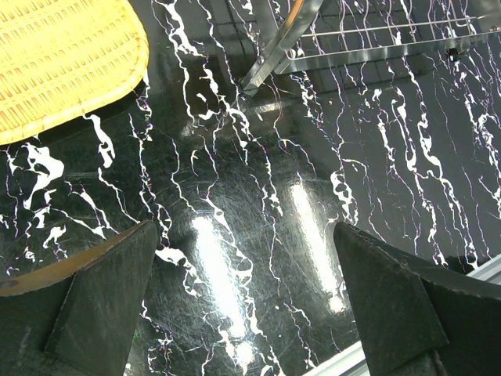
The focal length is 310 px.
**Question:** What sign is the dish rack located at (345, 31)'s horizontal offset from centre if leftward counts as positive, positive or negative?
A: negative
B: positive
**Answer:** A

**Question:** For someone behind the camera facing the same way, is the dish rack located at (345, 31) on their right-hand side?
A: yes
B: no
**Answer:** A

